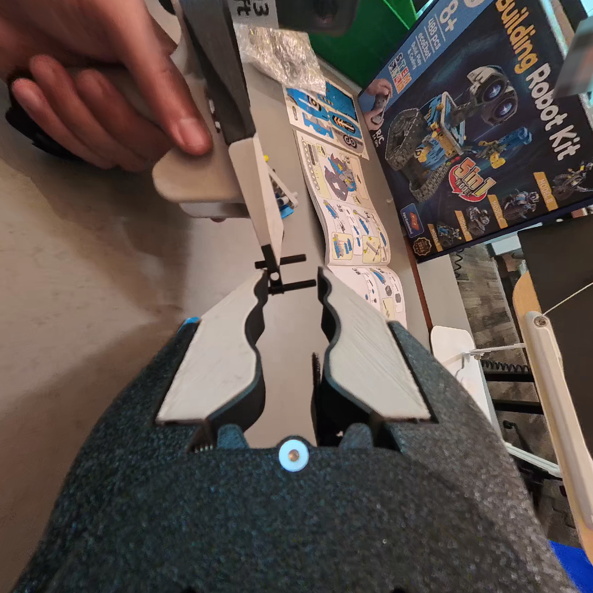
- Please compare the point at (471, 101) and the point at (468, 317) and say which is nearer to the camera.
- The point at (471, 101)
- Checking: how far is the open instruction booklet at (349, 205) from my camera right now? Round it.
- Approximately 34 cm
- Is it the point at (499, 157) or the point at (370, 86) that's closer to the camera?
- The point at (499, 157)
- How far is the point at (468, 317) to the open instruction booklet at (349, 205)? Round it.
- Approximately 255 cm
- Okay, the point at (365, 422) versus the point at (134, 325): which one's closer to the camera?
- The point at (365, 422)
- Measure the straight-line distance from the point at (134, 325) to the point at (370, 86). Round it.
- Approximately 52 cm
- Measure the point at (336, 371) to the point at (471, 101), straight line. Round it.
- Approximately 43 cm
